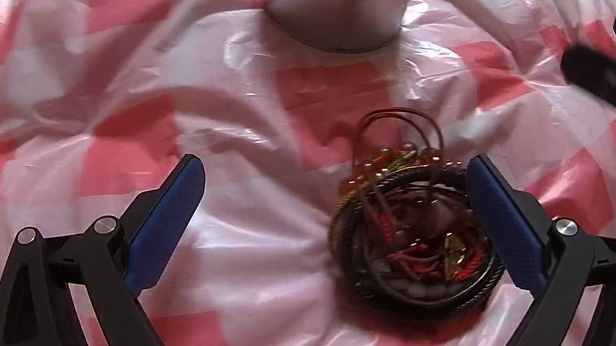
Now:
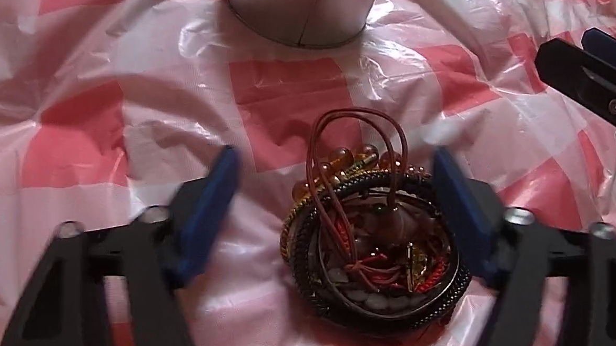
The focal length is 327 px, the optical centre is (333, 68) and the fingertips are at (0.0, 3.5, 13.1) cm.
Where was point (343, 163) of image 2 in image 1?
[385, 160]
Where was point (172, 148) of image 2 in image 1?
[224, 153]
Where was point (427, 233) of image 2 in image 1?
[464, 224]
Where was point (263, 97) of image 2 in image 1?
[308, 101]
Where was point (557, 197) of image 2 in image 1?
[590, 187]
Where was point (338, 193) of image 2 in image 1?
[381, 188]
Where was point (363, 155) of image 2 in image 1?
[404, 152]
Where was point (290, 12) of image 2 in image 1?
[329, 20]
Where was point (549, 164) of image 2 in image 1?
[582, 155]
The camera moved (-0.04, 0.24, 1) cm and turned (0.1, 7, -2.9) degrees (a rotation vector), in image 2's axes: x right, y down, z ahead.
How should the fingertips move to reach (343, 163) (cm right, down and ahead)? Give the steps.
Match in image 1: (385, 160)
Lens distortion: small
Corrected for the turn = (385, 160) rotated by (-0.1, -7, 2.9) degrees = (340, 161)
Disparity in x = 340 - 343 = -3 px, too small to triangulate
Estimated depth ≈ 14.5 cm
Right of the camera ≈ 0.5 cm
Down from the camera ≈ 4.4 cm
Offset = (right, down, depth) - fingertips = (0.5, 4.4, 14.5) - (0.0, 3.5, 13.1) = (0.5, 0.9, 1.4) cm
Between the fingers? maybe
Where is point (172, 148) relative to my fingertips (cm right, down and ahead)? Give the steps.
Match in image 1: (224, 153)
Lens distortion: too large to triangulate
Estimated depth ≈ 12.3 cm
Right of the camera ≈ -6.8 cm
Down from the camera ≈ 3.4 cm
Offset = (right, down, depth) - fingertips = (-6.8, 3.4, 12.3) - (0.0, 3.5, 13.1) = (-6.8, -0.1, -0.8) cm
Between the fingers? no
